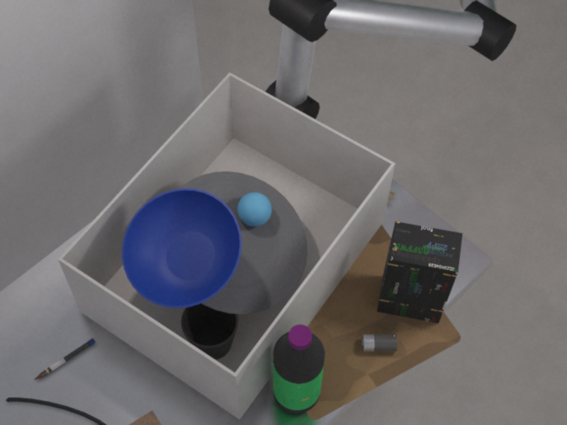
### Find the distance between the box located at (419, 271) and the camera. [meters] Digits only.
1.28

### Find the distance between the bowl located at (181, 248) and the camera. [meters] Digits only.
1.32

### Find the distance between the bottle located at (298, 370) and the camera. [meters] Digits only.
1.20

